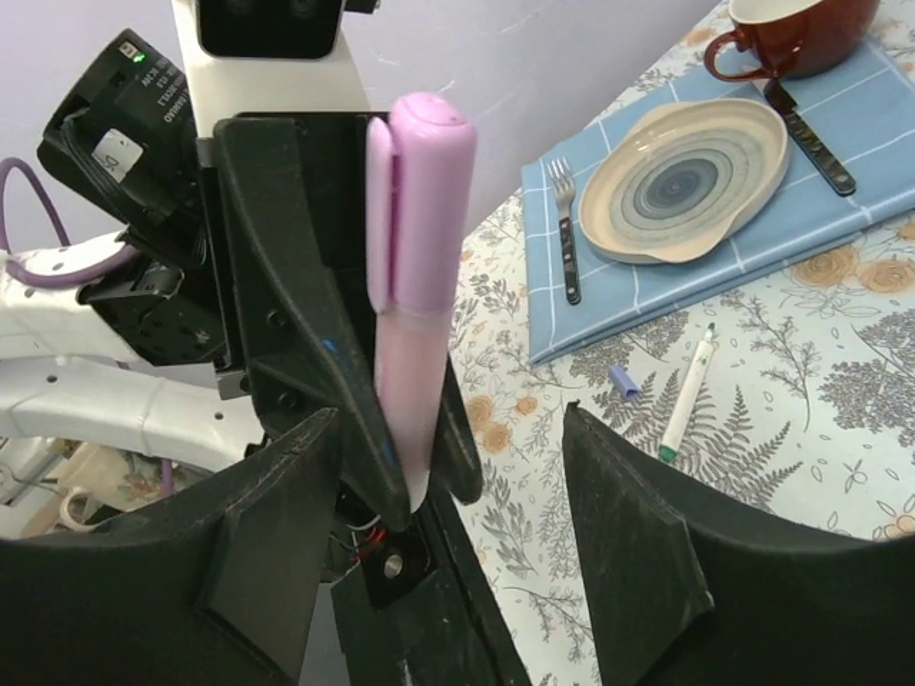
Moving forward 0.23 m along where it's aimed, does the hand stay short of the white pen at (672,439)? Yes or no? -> no
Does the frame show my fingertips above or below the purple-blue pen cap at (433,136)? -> below
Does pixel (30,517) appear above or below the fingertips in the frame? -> below
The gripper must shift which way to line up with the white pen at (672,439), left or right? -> right
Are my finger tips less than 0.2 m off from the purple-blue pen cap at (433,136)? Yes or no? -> yes
